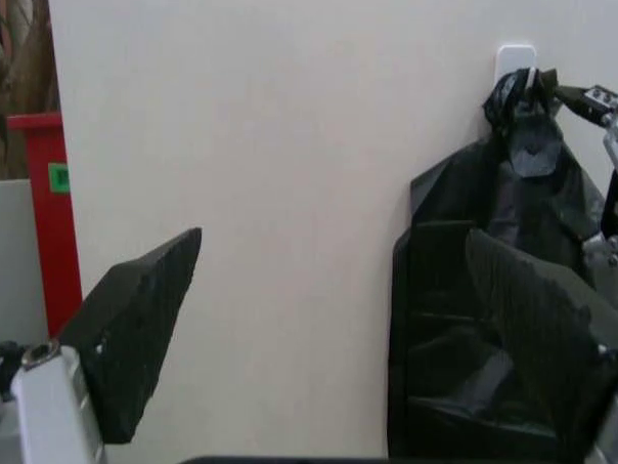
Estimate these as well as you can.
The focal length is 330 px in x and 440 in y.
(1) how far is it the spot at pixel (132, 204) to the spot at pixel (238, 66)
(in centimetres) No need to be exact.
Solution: 20 cm
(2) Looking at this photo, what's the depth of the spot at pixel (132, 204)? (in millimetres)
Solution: 451 mm
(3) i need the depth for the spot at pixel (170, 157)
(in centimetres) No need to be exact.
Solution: 44 cm
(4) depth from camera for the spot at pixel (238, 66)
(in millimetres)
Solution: 432 mm
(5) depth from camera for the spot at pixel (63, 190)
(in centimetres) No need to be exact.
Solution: 60 cm
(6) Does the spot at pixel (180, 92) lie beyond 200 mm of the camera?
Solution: yes
